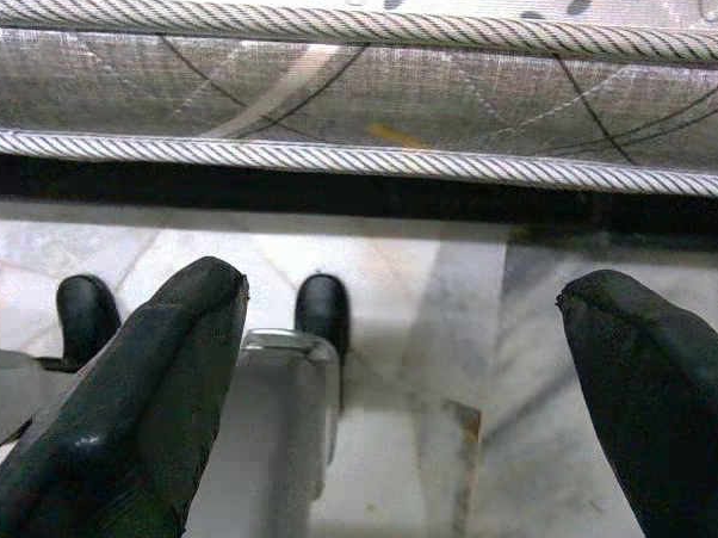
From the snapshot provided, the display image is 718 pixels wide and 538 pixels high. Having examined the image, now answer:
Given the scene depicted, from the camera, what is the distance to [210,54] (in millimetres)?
187

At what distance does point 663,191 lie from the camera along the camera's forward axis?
0.810ft

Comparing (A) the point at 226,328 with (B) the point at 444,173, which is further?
(B) the point at 444,173

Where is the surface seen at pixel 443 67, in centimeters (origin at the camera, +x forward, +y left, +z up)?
(18.7, -3.3, 8.0)

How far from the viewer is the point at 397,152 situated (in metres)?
0.239

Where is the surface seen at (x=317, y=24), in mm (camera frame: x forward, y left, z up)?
(179, 16, 92)

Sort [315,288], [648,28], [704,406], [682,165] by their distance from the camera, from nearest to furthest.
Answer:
[704,406] → [648,28] → [682,165] → [315,288]

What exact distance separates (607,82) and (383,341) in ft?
1.606

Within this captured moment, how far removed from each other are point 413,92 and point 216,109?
0.087 meters

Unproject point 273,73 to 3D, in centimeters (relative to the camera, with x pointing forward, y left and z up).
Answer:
(19.2, 3.5, 7.9)

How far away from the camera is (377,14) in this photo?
17.7 cm

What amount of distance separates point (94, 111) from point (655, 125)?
0.251 meters

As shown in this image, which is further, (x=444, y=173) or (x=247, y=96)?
(x=444, y=173)

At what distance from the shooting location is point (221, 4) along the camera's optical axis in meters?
0.178

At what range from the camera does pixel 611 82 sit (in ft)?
0.621

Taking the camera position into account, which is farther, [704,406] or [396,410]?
[396,410]

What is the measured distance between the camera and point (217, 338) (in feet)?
0.270

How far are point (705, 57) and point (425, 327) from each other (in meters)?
0.491

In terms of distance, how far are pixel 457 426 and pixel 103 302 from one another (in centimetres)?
50.4

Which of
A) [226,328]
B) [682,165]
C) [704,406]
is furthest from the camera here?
[682,165]

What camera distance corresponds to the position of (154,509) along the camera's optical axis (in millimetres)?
64

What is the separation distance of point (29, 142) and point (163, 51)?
0.106 m

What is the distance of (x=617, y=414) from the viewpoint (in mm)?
80
